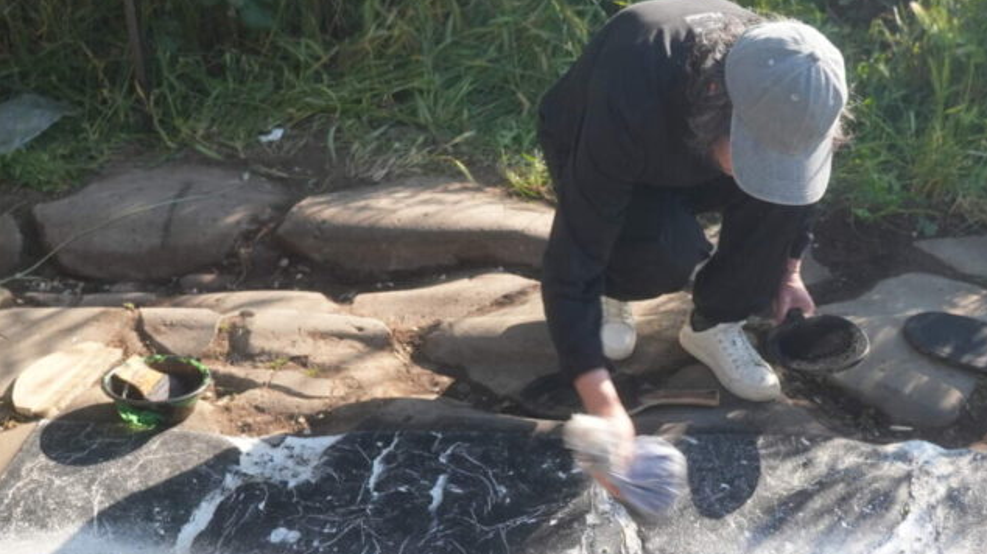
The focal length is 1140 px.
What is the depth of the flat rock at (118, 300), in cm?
336.5
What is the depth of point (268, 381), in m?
2.980
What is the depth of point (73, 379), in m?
2.885
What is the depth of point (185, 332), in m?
3.148
